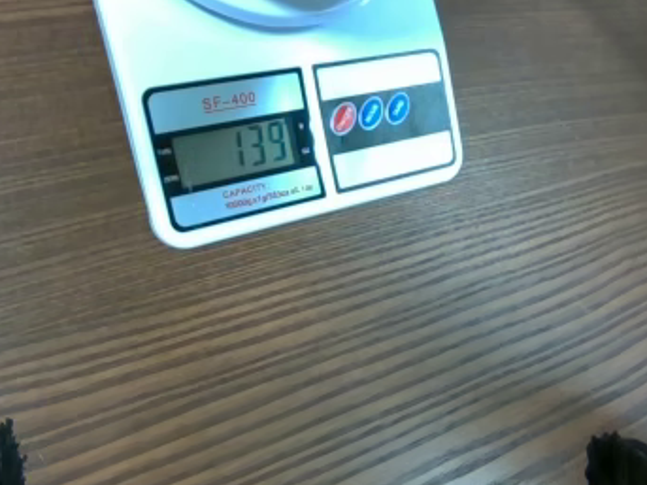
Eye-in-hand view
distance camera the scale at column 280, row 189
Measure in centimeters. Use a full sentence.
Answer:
From the lens, the scale at column 280, row 189 is about 25.4 centimeters away.
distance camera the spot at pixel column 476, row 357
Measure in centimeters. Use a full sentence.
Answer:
From the lens, the spot at pixel column 476, row 357 is about 30.9 centimeters away.
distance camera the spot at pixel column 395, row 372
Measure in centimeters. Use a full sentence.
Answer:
From the lens, the spot at pixel column 395, row 372 is about 28.8 centimeters away.
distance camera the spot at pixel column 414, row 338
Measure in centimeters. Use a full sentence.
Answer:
From the lens, the spot at pixel column 414, row 338 is about 29.4 centimeters away.
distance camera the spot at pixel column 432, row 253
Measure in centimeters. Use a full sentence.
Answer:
From the lens, the spot at pixel column 432, row 253 is about 30.2 centimeters away.
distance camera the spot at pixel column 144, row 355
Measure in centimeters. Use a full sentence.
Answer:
From the lens, the spot at pixel column 144, row 355 is about 24.1 centimeters away.
